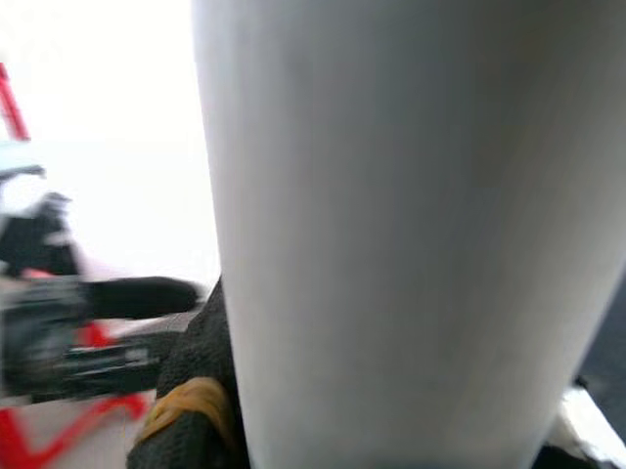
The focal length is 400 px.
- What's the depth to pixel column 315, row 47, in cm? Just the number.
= 4.3
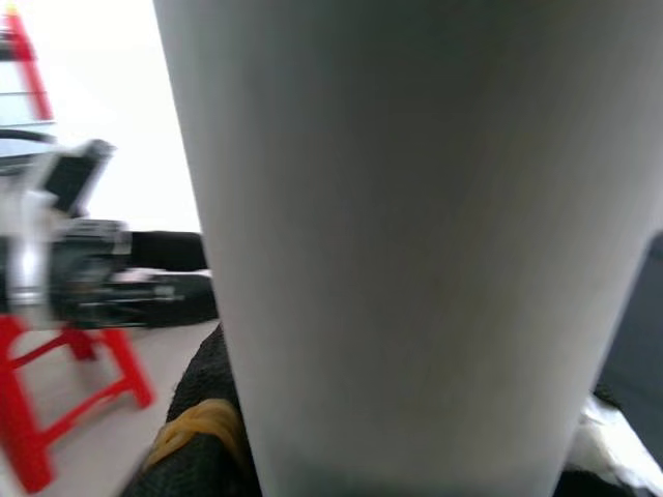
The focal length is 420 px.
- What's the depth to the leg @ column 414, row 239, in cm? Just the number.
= 4.7
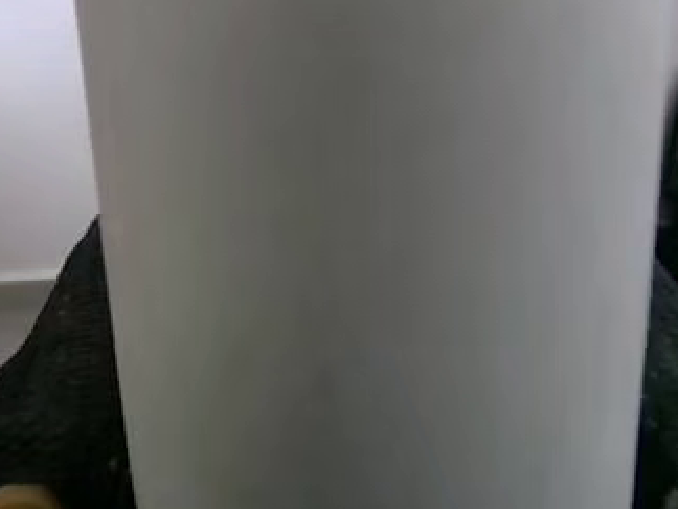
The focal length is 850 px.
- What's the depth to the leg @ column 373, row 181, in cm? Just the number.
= 5.6
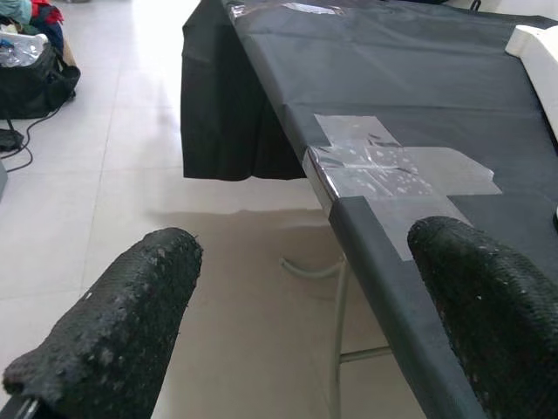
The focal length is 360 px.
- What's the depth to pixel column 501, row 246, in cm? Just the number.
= 7.8
